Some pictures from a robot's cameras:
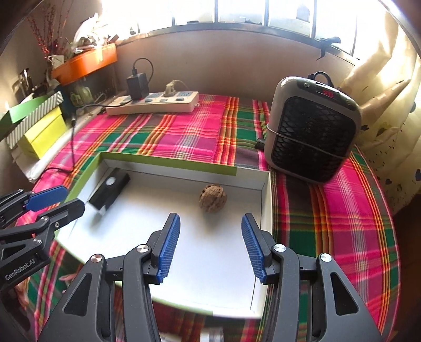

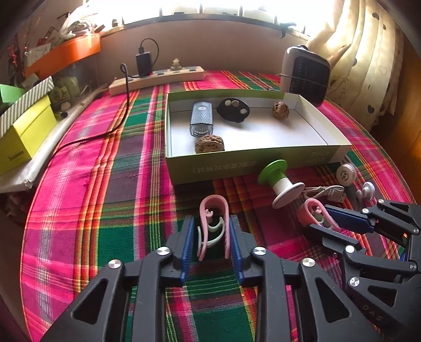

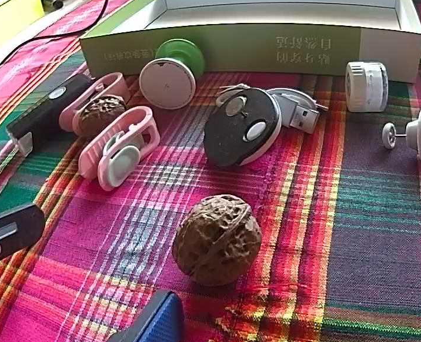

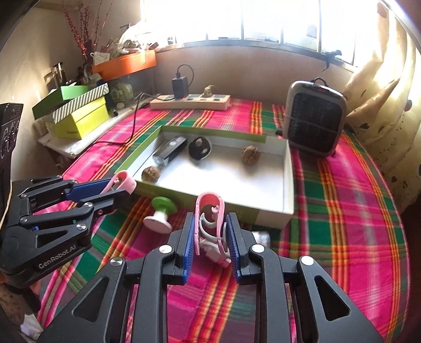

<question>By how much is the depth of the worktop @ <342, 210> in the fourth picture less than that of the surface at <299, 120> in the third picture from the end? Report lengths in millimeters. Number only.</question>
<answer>63</answer>
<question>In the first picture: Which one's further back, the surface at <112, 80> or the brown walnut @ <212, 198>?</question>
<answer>surface at <112, 80></answer>
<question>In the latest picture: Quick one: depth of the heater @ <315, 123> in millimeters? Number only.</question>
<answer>235</answer>
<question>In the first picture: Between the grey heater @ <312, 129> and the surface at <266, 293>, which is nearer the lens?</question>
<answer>surface at <266, 293></answer>
